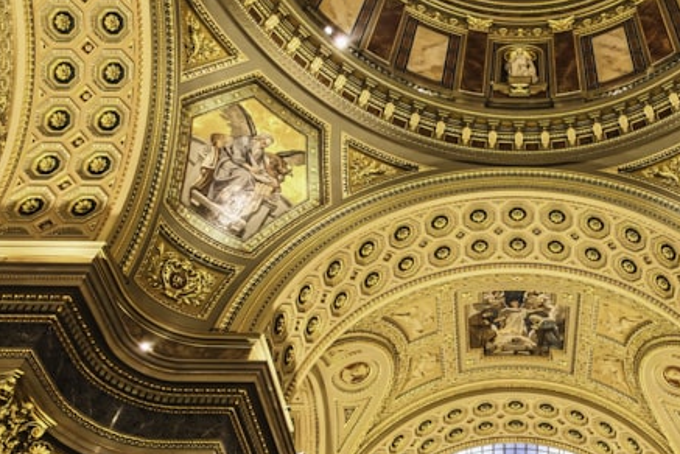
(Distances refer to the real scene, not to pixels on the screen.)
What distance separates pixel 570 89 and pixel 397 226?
4.53 metres

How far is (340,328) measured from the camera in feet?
52.0

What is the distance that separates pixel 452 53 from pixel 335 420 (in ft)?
28.0

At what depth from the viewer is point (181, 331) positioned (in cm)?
1294

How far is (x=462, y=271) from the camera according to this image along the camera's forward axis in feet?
52.8

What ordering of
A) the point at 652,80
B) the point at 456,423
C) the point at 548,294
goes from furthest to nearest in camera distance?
the point at 456,423 → the point at 548,294 → the point at 652,80

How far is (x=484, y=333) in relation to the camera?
18184mm

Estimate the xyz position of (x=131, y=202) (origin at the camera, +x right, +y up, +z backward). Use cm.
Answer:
(-309, 34, -1327)

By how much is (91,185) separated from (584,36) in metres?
9.60

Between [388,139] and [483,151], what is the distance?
179cm

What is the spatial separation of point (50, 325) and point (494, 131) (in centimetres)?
823

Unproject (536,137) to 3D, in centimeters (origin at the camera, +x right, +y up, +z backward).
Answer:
(374, 171, -1488)

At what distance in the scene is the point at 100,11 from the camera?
1356 centimetres

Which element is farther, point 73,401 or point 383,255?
point 383,255

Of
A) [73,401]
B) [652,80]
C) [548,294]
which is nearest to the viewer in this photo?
[73,401]

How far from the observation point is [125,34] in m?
13.7

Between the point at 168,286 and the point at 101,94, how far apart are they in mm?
3203

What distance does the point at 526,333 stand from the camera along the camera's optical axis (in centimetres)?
1797

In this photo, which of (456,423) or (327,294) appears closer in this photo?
(327,294)

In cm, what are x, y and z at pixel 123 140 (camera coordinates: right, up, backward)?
(-326, 133, -1361)

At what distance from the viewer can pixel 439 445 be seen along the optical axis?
68.2 feet

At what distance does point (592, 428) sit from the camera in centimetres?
1918
